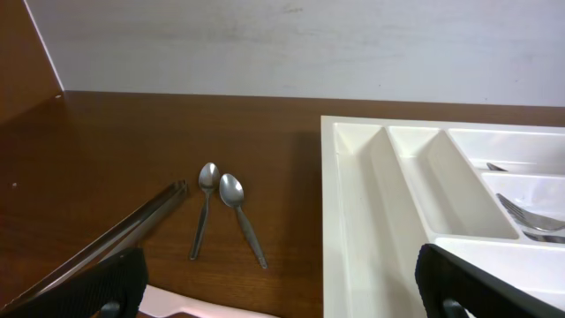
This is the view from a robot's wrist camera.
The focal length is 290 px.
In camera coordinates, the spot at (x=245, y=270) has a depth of 0.278 metres.
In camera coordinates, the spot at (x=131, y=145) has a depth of 0.468 metres.
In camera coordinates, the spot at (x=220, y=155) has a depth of 0.442 metres.
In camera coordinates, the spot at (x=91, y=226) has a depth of 0.325 metres.
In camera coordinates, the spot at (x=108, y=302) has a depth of 0.076 metres.
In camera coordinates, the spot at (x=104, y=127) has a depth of 0.516 metres.
